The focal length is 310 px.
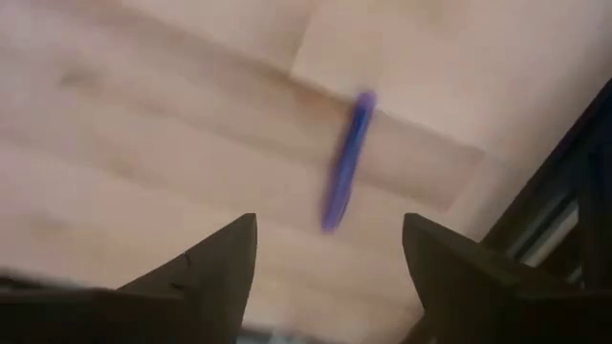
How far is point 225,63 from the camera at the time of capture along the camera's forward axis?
0.164 meters

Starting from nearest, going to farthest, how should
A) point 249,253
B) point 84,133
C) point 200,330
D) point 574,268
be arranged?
point 200,330
point 249,253
point 84,133
point 574,268

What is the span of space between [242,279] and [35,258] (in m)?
0.221

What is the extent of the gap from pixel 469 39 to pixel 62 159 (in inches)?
9.53

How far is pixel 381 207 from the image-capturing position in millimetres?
209

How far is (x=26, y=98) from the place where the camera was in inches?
6.63

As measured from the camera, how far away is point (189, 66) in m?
0.164

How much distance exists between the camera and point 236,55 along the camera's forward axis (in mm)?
162

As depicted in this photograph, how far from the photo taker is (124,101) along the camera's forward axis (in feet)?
0.561

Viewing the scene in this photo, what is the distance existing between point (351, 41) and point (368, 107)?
0.037m

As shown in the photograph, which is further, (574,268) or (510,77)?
(574,268)

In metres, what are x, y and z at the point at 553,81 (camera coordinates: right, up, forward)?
(0.141, 0.052, 0.173)

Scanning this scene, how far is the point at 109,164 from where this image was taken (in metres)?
0.188

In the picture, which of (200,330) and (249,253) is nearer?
(200,330)

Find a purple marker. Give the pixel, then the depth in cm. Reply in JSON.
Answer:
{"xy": [346, 162], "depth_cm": 19.1}

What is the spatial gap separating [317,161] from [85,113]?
0.136 metres

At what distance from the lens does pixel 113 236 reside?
0.700 ft

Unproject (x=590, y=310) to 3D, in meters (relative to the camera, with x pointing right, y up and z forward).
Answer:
(0.041, -0.020, 0.044)
